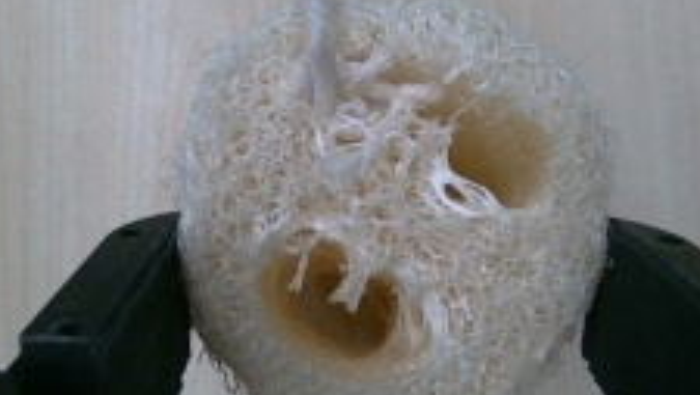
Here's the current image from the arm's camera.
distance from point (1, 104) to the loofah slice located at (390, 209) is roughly 143 millimetres
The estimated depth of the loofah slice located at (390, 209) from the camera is 83 millimetres.
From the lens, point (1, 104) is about 182 millimetres away.
